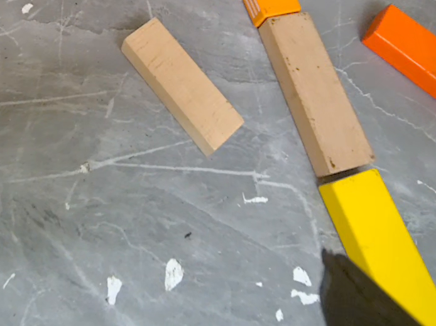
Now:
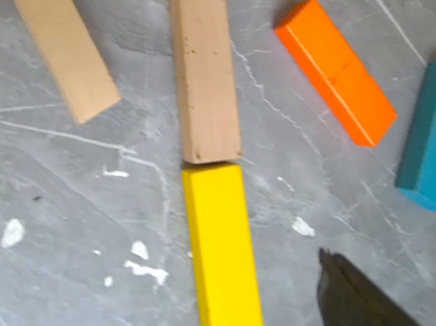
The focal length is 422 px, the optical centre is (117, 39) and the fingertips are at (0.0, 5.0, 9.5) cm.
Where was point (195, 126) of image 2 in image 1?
[320, 137]
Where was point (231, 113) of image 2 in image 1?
[351, 119]
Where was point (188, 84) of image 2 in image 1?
[301, 99]
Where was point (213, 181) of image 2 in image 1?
[356, 188]
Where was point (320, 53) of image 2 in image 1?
[416, 51]
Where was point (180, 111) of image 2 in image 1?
[300, 129]
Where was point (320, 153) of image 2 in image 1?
out of view
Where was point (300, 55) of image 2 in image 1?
[397, 57]
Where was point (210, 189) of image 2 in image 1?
[355, 197]
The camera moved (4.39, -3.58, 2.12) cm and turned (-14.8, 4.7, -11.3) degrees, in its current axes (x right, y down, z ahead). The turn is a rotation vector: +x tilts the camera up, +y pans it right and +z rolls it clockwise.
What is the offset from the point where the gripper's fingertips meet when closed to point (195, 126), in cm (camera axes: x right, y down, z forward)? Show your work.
Same point in image 1: (320, 137)
Lens distortion: small
With the camera's turn undone = (320, 137) rotated by (14.8, -4.7, 11.3) degrees = (262, 57)
Shift in y = 57 - 126 = -69 px
Pixels from centre = 57 - 39 = 18 px
Depth = (focal length · move down - pixels from centre · move ahead) / shift = (422 · (-3.58) - 18 · 2.12) / (-69) = (-1510.76 - 38.16) / (-69) = -1548.92 / (-69) = 22.4 cm
Right of the camera ≈ 4.2 cm
Down from the camera ≈ 4.4 cm
Offset = (right, down, depth) - fingertips = (4.2, 4.4, 22.4) - (0.0, 5.0, 9.5) = (4.2, -0.6, 12.9) cm
Between the fingers? no
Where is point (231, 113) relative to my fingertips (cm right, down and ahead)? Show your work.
Same point in image 1: (351, 119)
Lens distortion: small
With the camera's turn undone = (351, 119) rotated by (14.8, -4.7, 11.3) degrees = (294, 47)
Shift in y = 47 - 113 = -66 px
Pixels from centre = 47 - 39 = 8 px
Depth = (focal length · move down - pixels from centre · move ahead) / shift = (422 · (-3.58) - 8 · 2.12) / (-66) = (-1510.76 - 16.96) / (-66) = -1527.72 / (-66) = 23.1 cm
Right of the camera ≈ 6.3 cm
Down from the camera ≈ 3.9 cm
Offset = (right, down, depth) - fingertips = (6.3, 3.9, 23.1) - (0.0, 5.0, 9.5) = (6.3, -1.1, 13.6) cm
Between the fingers? no
